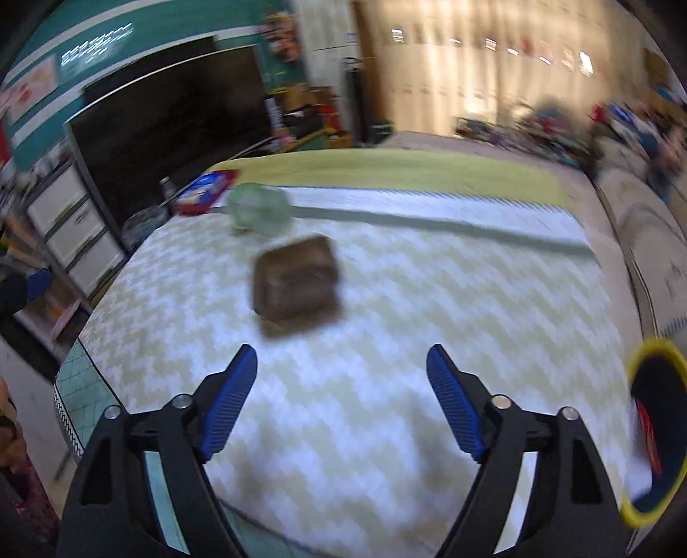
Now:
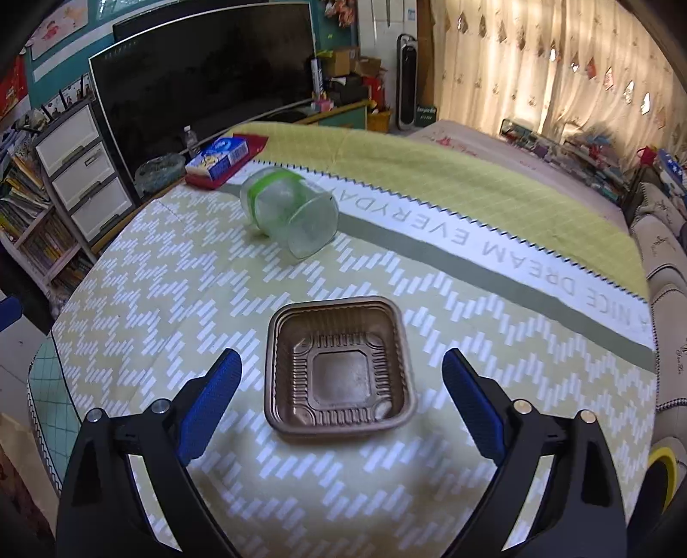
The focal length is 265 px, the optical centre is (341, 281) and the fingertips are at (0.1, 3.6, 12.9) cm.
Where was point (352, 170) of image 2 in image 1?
[317, 178]
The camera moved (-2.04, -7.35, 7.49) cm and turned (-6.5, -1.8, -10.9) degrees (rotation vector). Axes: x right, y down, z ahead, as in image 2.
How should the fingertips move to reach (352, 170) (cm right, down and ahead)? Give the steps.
Match in image 1: (317, 178)
Lens distortion: too large to triangulate
Depth ≈ 26.5 cm
Right of the camera ≈ 1.2 cm
Down from the camera ≈ -11.8 cm
From the fingertips = (right, down, depth) − fingertips = (1.2, -11.8, 26.5) − (0.1, 3.6, 12.9) = (1.1, -15.4, 13.6) cm
Is that point where the fingertips would close? no
